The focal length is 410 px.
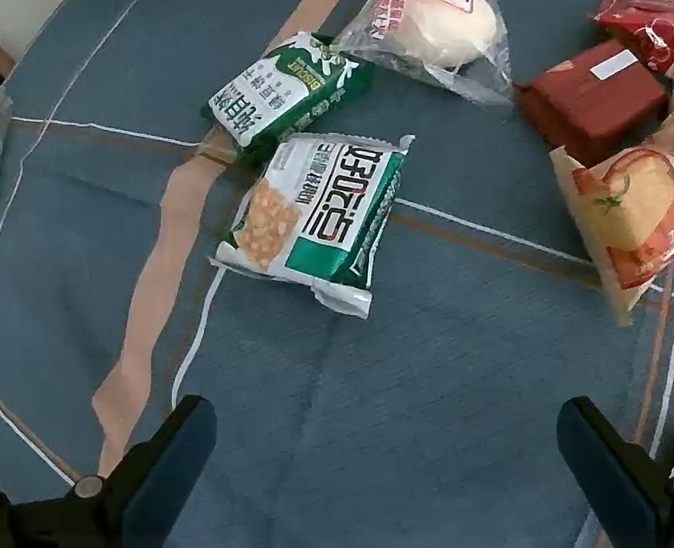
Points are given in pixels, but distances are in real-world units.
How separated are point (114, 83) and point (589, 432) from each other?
331 millimetres

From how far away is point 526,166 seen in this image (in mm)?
160

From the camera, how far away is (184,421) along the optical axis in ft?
0.295

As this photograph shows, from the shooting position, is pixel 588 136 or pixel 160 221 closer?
pixel 588 136

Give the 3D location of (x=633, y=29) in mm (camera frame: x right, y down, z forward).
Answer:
(139, -122, 134)

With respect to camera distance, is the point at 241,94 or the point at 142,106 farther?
the point at 142,106

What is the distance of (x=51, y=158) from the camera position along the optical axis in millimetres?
243

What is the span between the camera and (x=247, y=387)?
162 millimetres

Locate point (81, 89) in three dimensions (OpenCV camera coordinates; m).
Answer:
(-0.209, -0.146, 0.259)

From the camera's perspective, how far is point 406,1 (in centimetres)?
14.1

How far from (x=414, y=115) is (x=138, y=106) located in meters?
0.177

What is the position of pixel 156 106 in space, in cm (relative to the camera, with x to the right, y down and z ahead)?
(-11.5, -10.3, 22.4)

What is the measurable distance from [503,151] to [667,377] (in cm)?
12.1

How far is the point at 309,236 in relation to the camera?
0.144m

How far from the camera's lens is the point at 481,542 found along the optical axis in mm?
125

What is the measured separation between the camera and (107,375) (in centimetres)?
18.0

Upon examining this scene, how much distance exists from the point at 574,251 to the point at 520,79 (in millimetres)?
91

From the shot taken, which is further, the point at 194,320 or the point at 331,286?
the point at 194,320

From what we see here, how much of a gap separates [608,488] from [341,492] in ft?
0.336

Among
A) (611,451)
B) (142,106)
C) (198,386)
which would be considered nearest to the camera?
(611,451)

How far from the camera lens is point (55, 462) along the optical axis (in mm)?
177

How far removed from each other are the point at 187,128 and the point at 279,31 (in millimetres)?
81

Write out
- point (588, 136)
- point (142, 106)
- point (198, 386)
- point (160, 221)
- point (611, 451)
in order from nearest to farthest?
point (611, 451) < point (588, 136) < point (198, 386) < point (160, 221) < point (142, 106)
